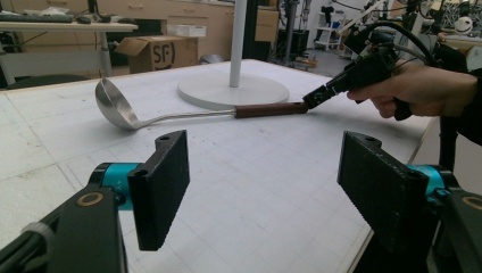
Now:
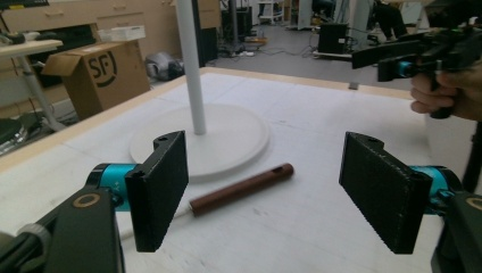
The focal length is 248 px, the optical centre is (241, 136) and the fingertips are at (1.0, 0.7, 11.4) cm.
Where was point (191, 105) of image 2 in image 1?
[231, 70]
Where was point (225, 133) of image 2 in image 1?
[254, 90]
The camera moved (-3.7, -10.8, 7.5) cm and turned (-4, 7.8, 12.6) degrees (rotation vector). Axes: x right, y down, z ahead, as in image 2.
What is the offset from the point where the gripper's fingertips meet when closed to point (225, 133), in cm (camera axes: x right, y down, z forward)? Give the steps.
Same point in image 1: (254, 90)
Lens distortion: small
Without the rotation = (254, 90) rotated by (4, -7.8, -12.6) degrees = (208, 74)
Parallax in y = 74 - 133 = -59 px
Pixels from centre = 74 - 136 = -62 px
Depth = (focal length * move down - pixels from centre * move ahead) / parallax = (248 * (-10.8) - (-62) * 7.5) / (-59) = (-2678.4 - (-465)) / (-59) = -2213.4 / (-59) = 37.5 cm
Right of the camera = (x - centre x) * depth / focal length = (225 - 241) * 37.5 / 248 = -2.4 cm
Down from the camera = (y - centre y) * depth / focal length = (133 - 136) * 37.5 / 248 = -0.5 cm
From the fingertips = (right, down, depth) - fingertips = (-2.4, -0.5, 37.5) - (1.0, 0.7, 11.4) = (-3.4, -1.2, 26.1) cm
If I closed now, would that point be between the fingertips? no
